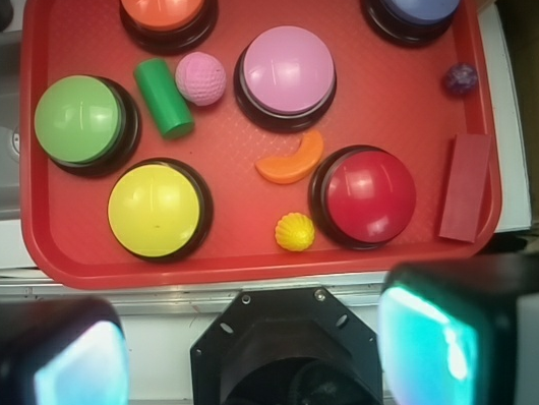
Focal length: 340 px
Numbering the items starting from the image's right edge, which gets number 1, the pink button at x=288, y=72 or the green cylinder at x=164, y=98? the pink button
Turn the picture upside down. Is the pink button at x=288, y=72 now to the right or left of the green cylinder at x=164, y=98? left
